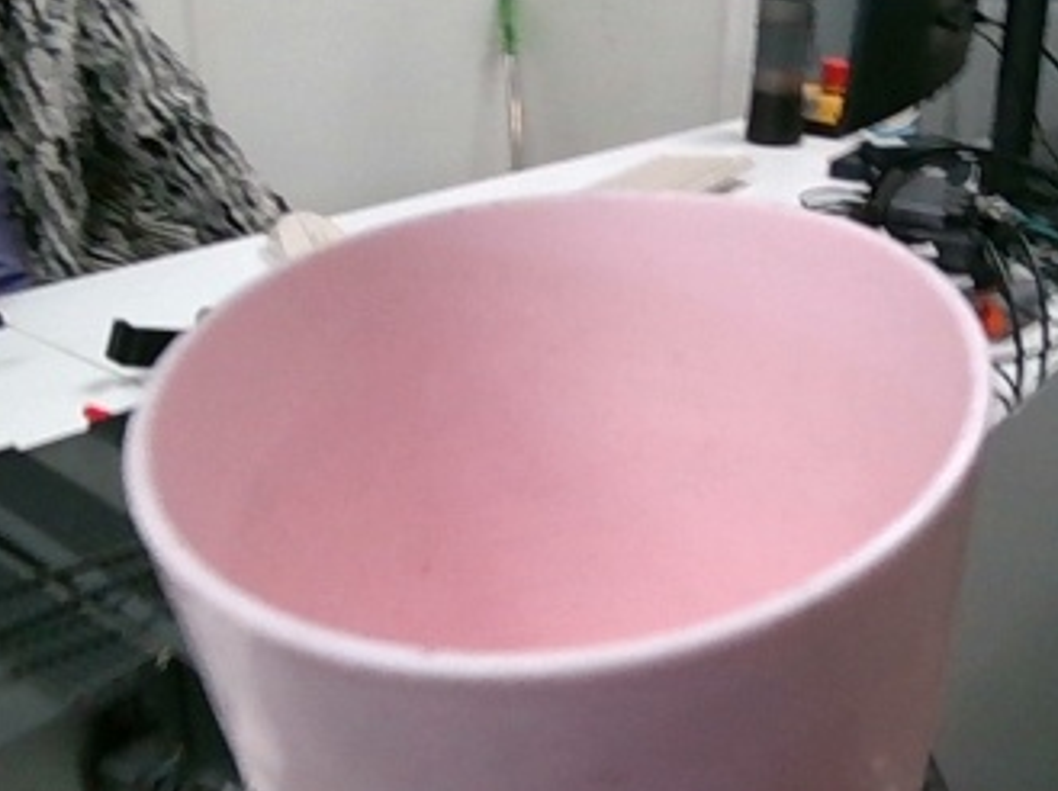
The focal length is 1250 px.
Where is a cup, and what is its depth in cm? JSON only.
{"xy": [551, 512], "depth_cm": 14.1}
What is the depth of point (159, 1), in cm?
208.7
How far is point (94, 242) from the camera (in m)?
1.399
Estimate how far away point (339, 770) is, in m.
0.083
